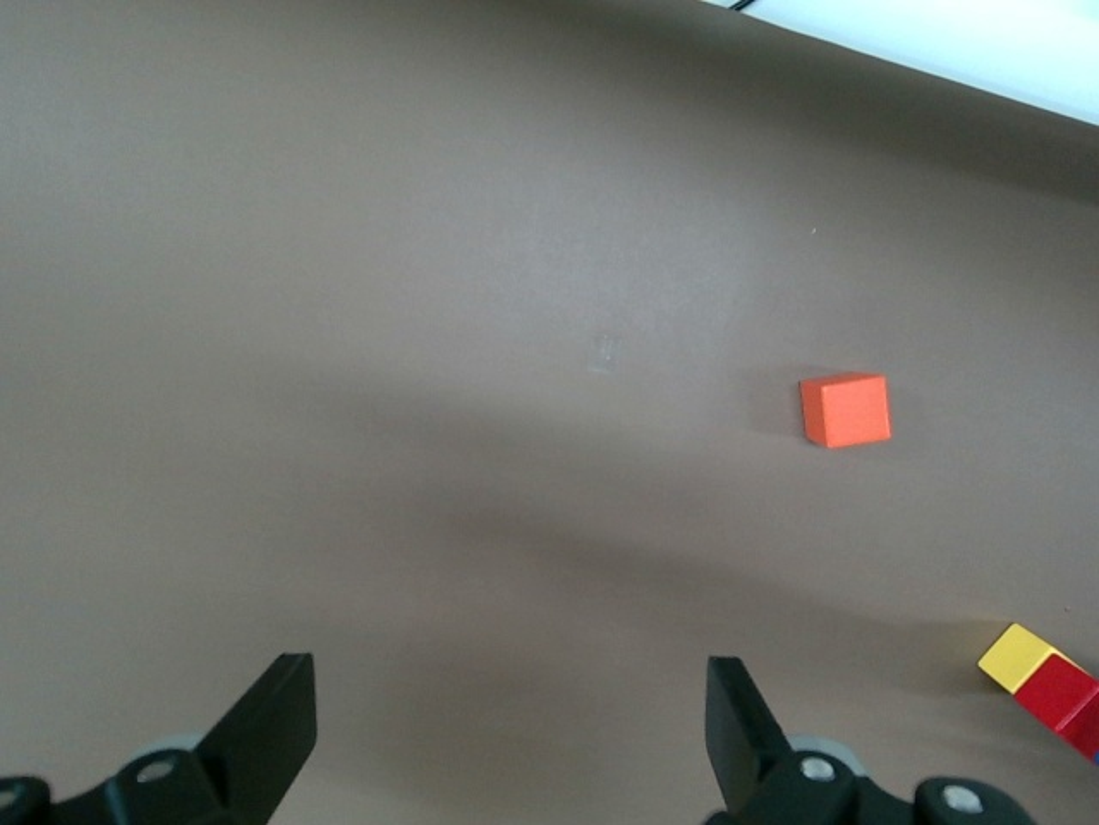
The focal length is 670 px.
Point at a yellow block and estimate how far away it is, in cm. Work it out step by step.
Location: (1017, 653)
Edge pixels: (997, 681), (1037, 637)
Size in pixels = sqrt((1037 - 997)**2 + (681 - 637)**2) = 59 px
Real size ~ 4.9 cm
Distance = focal length * real size / size in pixels = 670 * 4.9 / 59 = 55.6 cm
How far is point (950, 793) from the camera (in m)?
0.097
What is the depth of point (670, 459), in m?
0.560
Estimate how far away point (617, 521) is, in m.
0.568
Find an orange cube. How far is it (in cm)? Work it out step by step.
Location: (845, 408)
Edge pixels: (841, 375), (850, 445)
Size in pixels = sqrt((850 - 841)**2 + (445 - 375)**2) = 71 px
Real size ~ 5.4 cm
Distance = focal length * real size / size in pixels = 670 * 5.4 / 71 = 51.0 cm
